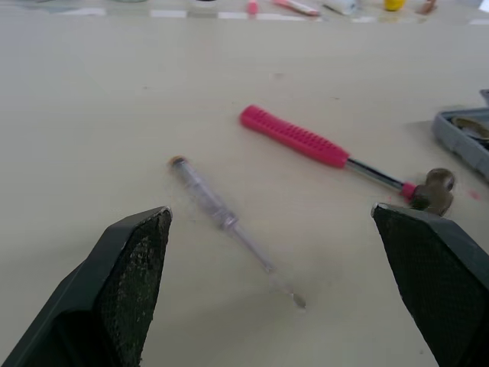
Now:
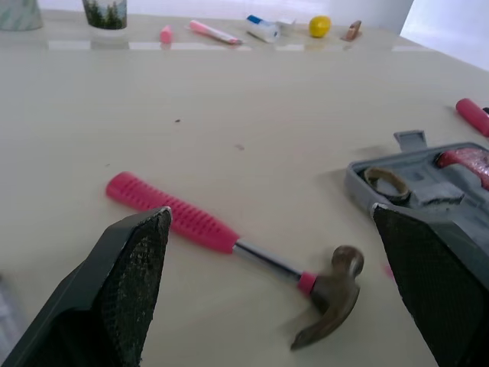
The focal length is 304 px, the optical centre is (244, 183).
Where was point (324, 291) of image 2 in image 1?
[424, 194]
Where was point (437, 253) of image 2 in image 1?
on the gripper
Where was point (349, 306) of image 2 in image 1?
[446, 206]
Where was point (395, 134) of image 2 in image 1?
[481, 91]
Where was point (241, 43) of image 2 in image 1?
[320, 14]
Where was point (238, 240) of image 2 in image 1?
[349, 157]
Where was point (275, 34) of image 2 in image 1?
[352, 6]
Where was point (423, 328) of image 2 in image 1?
on the gripper
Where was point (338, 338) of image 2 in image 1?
hidden
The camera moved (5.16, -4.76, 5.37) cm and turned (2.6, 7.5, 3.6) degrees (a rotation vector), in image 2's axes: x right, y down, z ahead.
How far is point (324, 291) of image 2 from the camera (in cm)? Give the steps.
Same point in image 1: (424, 194)
Lens distortion: small
Without the rotation = (424, 194) rotated by (-2.6, -7.5, -3.6) degrees = (375, 197)
Parallax in y = 197 - 291 = -94 px
Pixels from centre = 197 - 183 = 14 px
Depth = (focal length × move down - pixels from centre × move ahead) / parallax = (304 × (-4.76) - 14 × 5.37) / (-94) = (-1447.04 - 75.18) / (-94) = -1522.22 / (-94) = 16.2 cm
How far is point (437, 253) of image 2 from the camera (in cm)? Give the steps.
Same point in image 1: it moves with the camera, so can't triangulate
Estimated depth ≈ 7.0 cm
